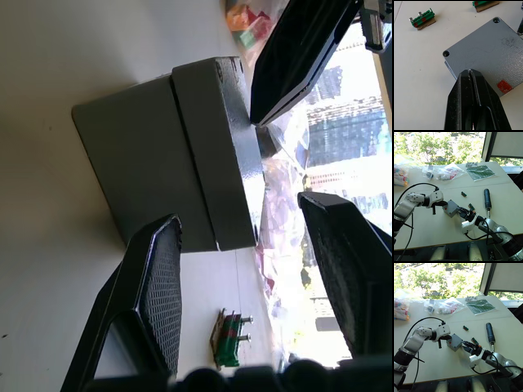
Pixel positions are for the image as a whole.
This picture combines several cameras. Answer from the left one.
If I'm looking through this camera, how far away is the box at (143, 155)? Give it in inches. About 4.5 inches
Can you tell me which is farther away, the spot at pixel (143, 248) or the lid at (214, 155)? The lid at (214, 155)
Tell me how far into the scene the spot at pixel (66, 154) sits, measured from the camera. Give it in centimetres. About 11.1 centimetres
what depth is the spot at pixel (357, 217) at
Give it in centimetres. About 7.6 centimetres
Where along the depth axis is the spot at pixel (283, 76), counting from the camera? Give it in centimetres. About 14.7 centimetres
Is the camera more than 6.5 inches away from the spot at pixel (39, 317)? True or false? False
